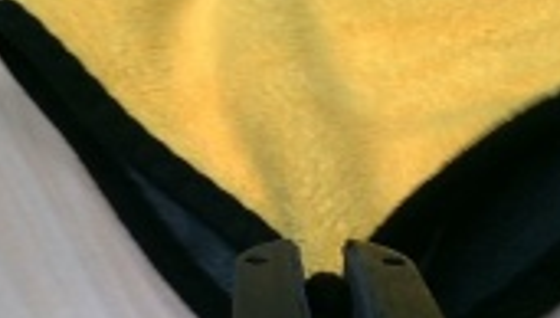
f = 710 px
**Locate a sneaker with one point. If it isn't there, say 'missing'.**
missing

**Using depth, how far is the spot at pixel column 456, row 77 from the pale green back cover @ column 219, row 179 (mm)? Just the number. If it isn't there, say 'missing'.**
missing

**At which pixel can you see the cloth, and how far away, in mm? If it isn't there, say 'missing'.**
column 469, row 34, 197 millimeters

